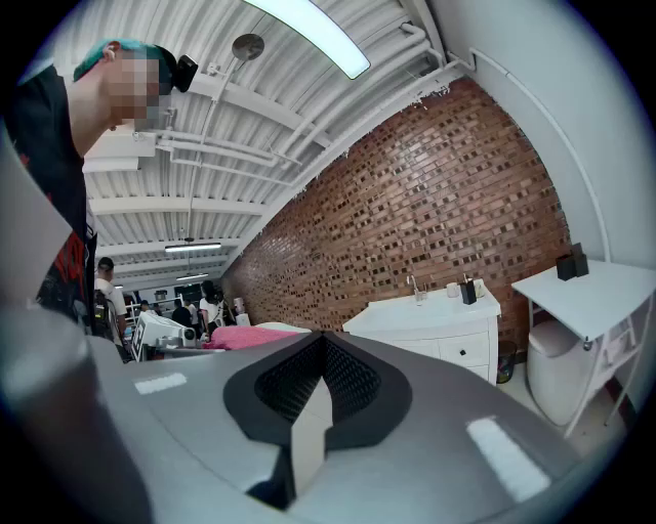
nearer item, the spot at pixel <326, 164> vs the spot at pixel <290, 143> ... spot at pixel <290, 143>
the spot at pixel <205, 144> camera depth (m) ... 1.3
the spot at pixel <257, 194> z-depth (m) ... 2.6
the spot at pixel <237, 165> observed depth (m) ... 1.8
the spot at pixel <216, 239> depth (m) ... 3.7
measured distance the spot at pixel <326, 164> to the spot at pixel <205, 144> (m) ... 1.5
